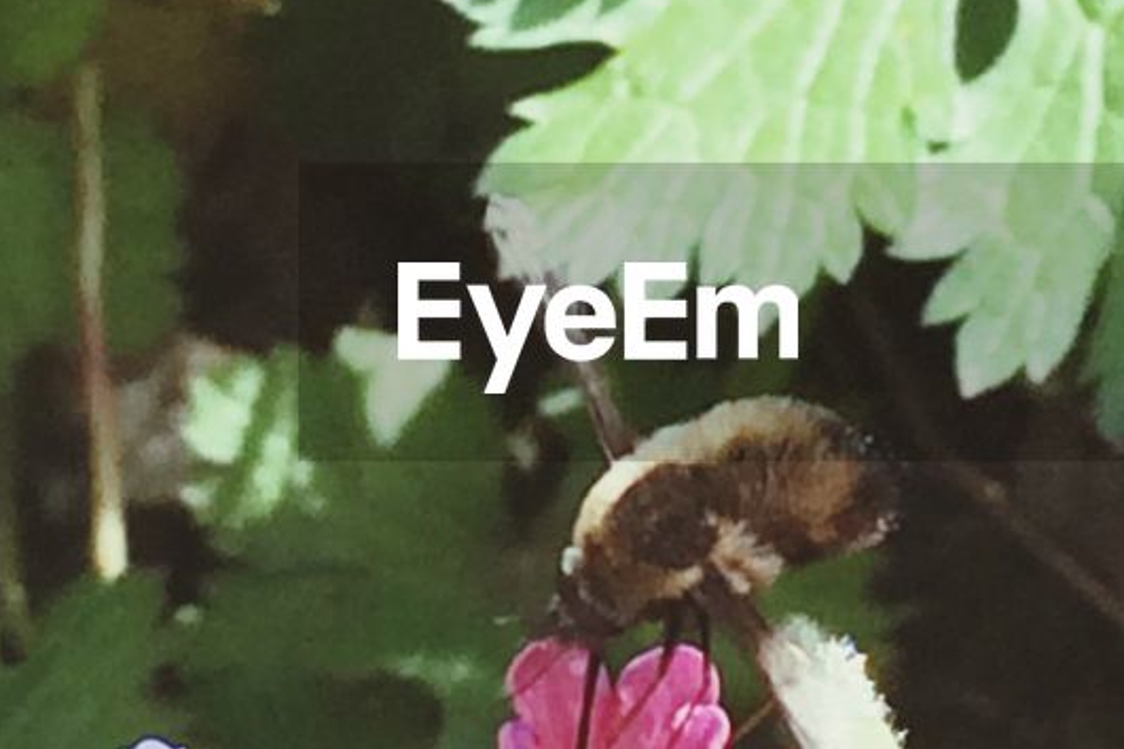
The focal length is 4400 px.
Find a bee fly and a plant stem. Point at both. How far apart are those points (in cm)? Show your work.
Bee fly: at (716, 521), depth ≈ 16.2 cm
Plant stem: at (87, 81), depth ≈ 20.1 cm
Gap across the image ≈ 3.3 cm
Depth gap = 20.1 - 16.2 = 3.9 cm
Total distance = √(gap across the image² + depth gap²) = √(3.3² + 3.9²) = 5.1 cm
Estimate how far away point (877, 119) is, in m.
0.171
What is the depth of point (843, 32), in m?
0.172
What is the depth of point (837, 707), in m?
0.157
